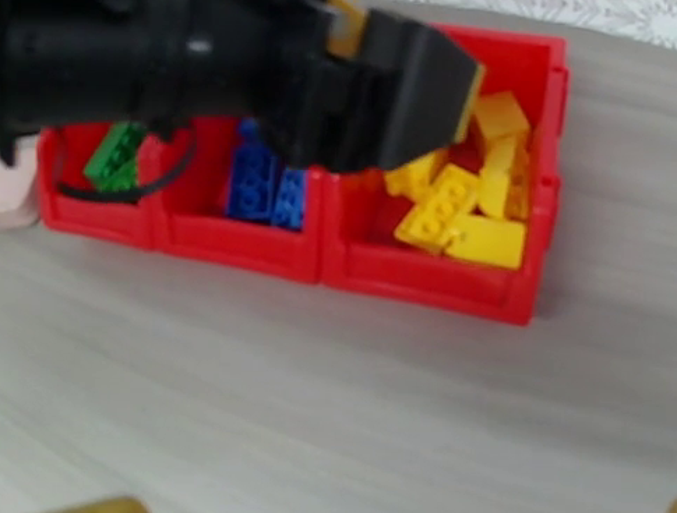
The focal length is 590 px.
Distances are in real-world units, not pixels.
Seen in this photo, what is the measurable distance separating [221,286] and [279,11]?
8.72 inches

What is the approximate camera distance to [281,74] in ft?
0.67

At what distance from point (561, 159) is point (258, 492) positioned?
0.29 meters

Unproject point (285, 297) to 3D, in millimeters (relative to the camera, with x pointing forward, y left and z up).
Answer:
(370, 34, -26)

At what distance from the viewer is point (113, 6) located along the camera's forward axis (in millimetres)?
163

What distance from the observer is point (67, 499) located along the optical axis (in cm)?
32.5

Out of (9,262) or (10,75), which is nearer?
(10,75)

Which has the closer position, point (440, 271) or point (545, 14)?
point (440, 271)

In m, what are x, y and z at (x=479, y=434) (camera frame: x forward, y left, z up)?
(0.300, -0.074, -0.097)

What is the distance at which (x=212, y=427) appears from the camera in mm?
334

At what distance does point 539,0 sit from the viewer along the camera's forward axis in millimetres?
476

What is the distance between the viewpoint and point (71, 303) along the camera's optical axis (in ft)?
1.33

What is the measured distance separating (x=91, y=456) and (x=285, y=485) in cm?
13.7

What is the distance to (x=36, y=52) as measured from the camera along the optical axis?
153 millimetres

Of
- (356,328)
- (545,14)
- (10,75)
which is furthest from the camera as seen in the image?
(545,14)

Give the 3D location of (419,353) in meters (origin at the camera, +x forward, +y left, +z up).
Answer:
(0.332, -0.046, -0.056)

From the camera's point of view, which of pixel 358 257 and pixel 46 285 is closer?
pixel 358 257

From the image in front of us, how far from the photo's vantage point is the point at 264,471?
1.029 feet

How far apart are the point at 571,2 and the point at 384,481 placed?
43.0 centimetres

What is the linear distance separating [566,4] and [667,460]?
0.40m

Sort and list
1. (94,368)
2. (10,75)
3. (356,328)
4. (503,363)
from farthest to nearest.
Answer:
(94,368) → (356,328) → (503,363) → (10,75)

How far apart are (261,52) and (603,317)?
0.801 feet

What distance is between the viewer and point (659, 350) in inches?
11.76
